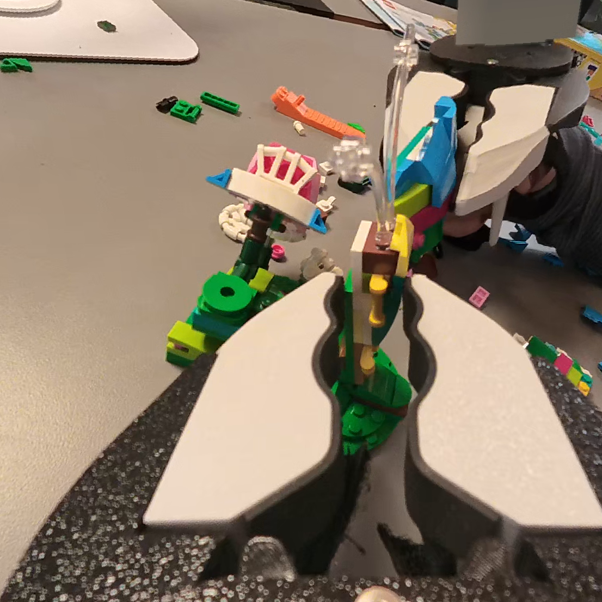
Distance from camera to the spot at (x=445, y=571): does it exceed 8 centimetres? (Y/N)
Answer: Y
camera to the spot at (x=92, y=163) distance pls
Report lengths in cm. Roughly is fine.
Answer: 24 centimetres
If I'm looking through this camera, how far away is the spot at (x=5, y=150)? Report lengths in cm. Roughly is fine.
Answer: 23 centimetres
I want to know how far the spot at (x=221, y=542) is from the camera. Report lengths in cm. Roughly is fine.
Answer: 6 centimetres
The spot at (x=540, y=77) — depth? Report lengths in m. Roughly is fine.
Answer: 0.20 metres
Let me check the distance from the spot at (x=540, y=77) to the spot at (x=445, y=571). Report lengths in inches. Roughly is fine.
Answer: 9 inches
